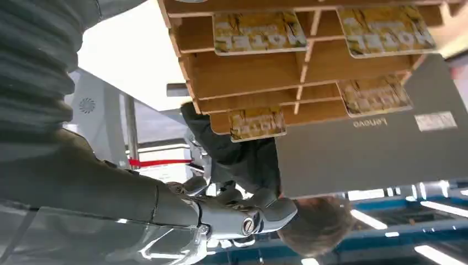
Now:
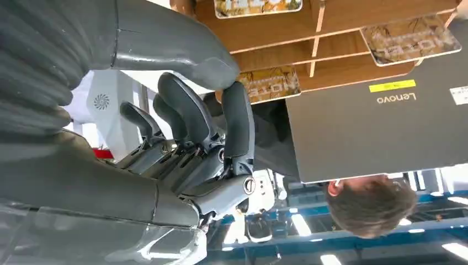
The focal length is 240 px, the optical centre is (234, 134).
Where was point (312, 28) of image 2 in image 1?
[297, 79]
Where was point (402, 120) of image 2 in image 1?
[374, 142]
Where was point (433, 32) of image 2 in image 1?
[392, 89]
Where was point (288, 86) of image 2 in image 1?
[275, 126]
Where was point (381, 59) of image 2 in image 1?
[351, 110]
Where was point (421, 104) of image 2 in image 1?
[391, 129]
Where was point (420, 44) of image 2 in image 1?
[382, 100]
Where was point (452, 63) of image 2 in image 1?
[417, 93]
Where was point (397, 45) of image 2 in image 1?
[364, 99]
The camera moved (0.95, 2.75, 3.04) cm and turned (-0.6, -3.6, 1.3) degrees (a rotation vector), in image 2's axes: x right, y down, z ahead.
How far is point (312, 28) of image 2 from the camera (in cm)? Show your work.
Same point in image 1: (297, 79)
Lens distortion: small
Corrected for the turn = (297, 79) rotated by (0.6, 3.6, -1.3) degrees = (312, 74)
Shift in y = 74 - 28 = 46 px
Pixels from centre = 74 - 134 = -60 px
Depth = (focal length × move down - pixels from centre × move ahead) / shift = (240 × 2.75 - (-60) × 3.04) / 46 = (660 - (-182.4)) / 46 = 842.4 / 46 = 18.3 cm
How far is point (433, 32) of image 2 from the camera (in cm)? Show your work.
Same point in image 1: (392, 89)
Lens distortion: small
Corrected for the turn = (392, 89) rotated by (0.6, 3.6, -1.3) degrees = (414, 80)
Shift in y = 80 - 32 = 48 px
Pixels from centre = 80 - 134 = -54 px
Depth = (focal length × move down - pixels from centre × move ahead) / shift = (240 × 2.75 - (-54) × 3.04) / 48 = (660 - (-164.16)) / 48 = 824.16 / 48 = 17.2 cm
